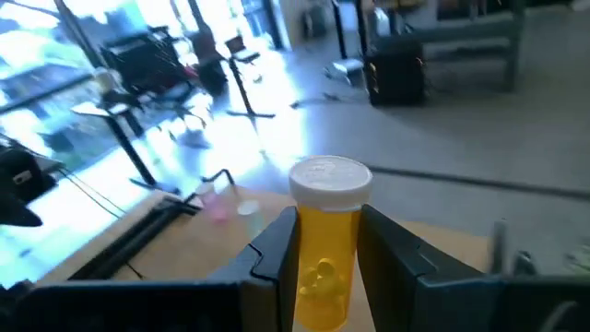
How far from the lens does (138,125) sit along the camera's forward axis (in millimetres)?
3478

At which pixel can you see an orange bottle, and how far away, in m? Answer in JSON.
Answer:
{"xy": [322, 263], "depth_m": 0.100}

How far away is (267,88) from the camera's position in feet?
13.033

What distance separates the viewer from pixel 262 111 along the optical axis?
11.123 ft

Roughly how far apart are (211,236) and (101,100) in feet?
7.833

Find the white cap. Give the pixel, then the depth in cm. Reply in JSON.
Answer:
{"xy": [329, 180], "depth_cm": 9.5}

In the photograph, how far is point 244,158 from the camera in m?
2.649

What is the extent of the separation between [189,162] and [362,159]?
1631 millimetres

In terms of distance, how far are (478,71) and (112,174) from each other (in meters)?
3.794

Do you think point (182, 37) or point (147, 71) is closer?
point (147, 71)

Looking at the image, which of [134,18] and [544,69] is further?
[134,18]

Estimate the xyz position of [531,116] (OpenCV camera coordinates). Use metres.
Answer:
(1.670, -0.359, 2.150)

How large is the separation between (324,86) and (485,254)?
3411 millimetres

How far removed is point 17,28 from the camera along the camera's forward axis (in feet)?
9.107

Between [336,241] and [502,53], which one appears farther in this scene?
[502,53]

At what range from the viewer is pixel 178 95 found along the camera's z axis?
342.7cm

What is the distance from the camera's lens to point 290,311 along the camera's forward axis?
0.079 metres

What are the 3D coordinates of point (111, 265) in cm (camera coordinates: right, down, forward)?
(-40.7, 21.2, 63.5)

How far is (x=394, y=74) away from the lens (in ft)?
8.509
